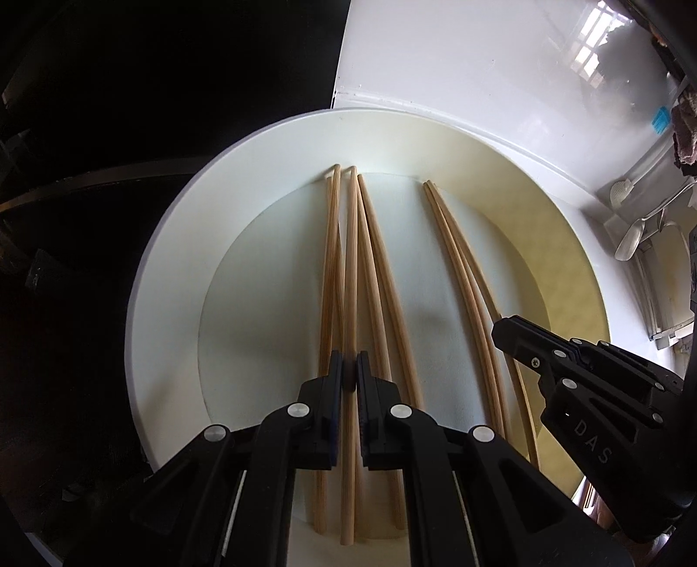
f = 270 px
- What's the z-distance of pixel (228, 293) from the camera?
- 14.6 cm
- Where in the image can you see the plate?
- (174, 244)
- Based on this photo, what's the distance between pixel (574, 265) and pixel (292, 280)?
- 21.3 cm
